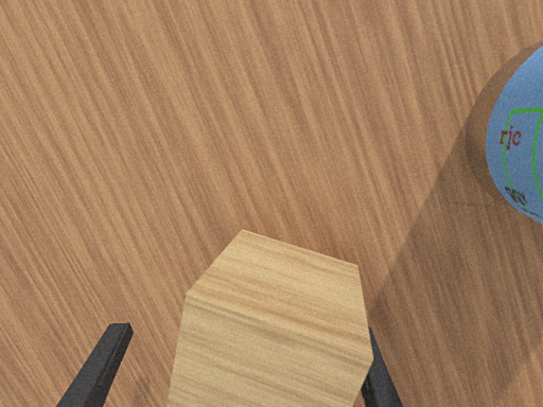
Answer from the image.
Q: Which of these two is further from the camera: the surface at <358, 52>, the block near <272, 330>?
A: surface at <358, 52>
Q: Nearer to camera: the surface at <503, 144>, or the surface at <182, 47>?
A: surface at <503, 144>
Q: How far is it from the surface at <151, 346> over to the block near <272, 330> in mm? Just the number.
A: 114
